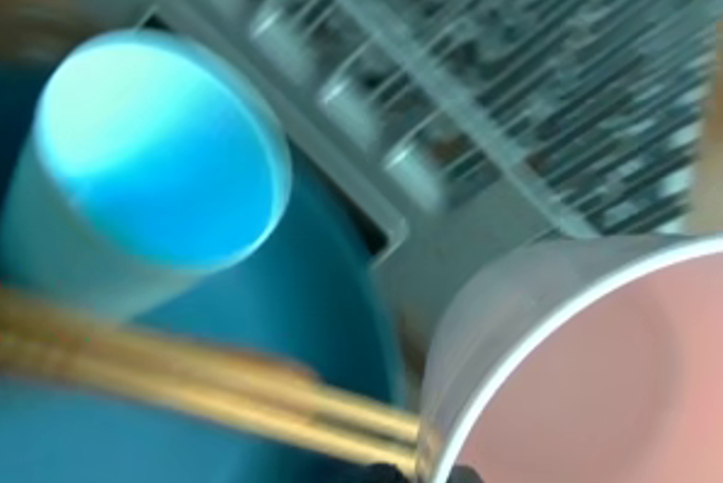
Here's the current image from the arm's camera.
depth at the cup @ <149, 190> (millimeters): 282
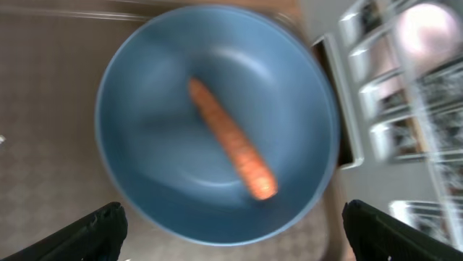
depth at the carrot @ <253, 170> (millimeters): 207
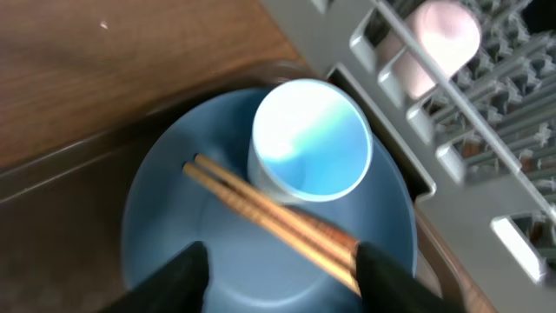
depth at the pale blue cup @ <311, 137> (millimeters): 224
